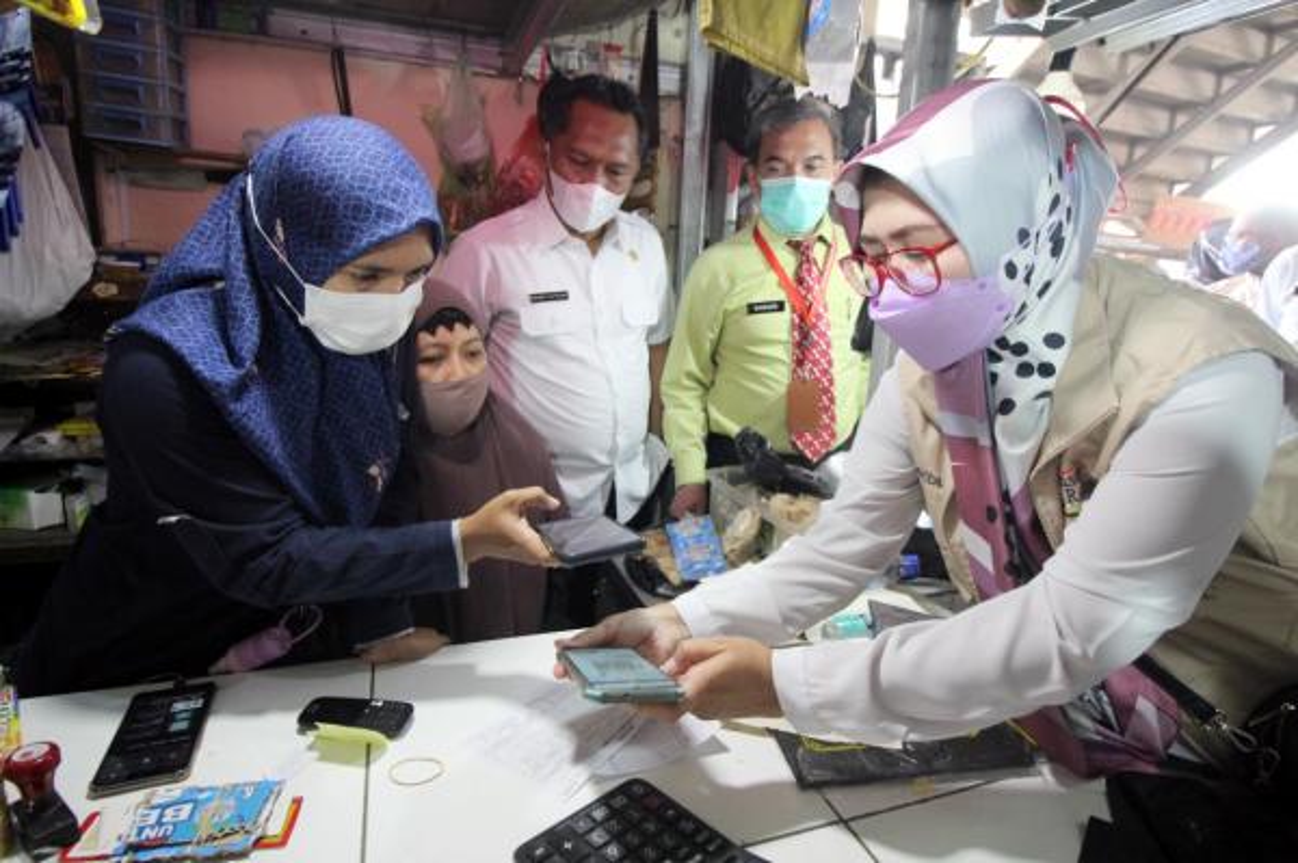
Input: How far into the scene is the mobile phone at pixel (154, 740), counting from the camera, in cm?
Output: Close to 73.6 cm.
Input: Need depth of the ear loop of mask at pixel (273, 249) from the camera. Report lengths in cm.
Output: That's 85.7 cm.
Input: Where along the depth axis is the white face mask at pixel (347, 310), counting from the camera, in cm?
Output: Roughly 86.5 cm from the viewpoint.
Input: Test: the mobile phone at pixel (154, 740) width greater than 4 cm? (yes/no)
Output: Yes.
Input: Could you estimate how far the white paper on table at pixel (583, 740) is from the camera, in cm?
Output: About 75.8 cm.
